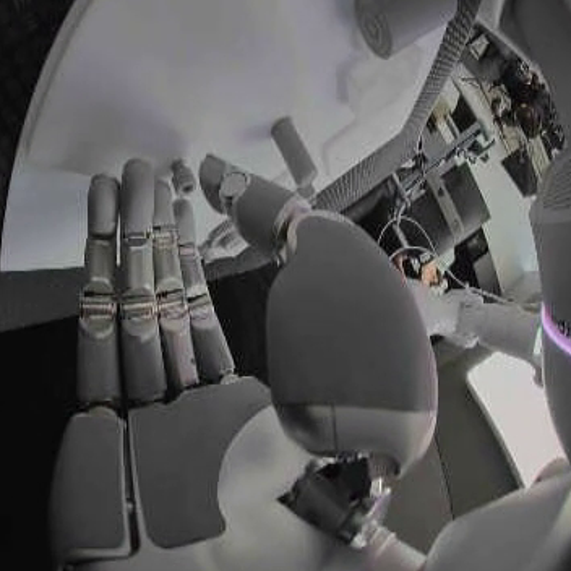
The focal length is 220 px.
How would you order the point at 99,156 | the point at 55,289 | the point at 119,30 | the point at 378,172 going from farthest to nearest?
the point at 378,172, the point at 55,289, the point at 99,156, the point at 119,30

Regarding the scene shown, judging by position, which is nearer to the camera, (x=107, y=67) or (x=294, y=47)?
(x=107, y=67)

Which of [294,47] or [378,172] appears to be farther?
[378,172]

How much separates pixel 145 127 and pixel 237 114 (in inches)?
2.16

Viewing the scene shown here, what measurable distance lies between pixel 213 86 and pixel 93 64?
0.06 m

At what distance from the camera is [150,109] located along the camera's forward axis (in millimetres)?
69

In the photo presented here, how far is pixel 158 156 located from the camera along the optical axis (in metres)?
0.10

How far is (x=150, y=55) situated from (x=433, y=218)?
1.52 m

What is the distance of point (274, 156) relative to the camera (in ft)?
0.59

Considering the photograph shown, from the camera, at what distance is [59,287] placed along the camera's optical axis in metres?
0.15

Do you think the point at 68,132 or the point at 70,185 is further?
the point at 70,185

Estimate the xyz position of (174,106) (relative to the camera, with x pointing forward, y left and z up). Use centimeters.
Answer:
(7.7, 4.9, 6.6)

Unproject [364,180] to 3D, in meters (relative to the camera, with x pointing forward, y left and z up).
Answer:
(0.529, -0.212, 0.209)

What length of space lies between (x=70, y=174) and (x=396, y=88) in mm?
281

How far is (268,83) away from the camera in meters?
0.10

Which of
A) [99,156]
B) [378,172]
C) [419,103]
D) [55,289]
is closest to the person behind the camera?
[99,156]

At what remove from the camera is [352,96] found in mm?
160

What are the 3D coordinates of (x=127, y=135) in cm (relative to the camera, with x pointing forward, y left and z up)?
(7.1, 7.1, 5.5)

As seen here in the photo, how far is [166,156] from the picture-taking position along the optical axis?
99 millimetres

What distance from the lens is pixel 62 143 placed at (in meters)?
0.05

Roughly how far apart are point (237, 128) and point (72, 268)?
7.32 inches

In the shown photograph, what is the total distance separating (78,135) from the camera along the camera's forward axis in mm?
53

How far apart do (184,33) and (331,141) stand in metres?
0.20
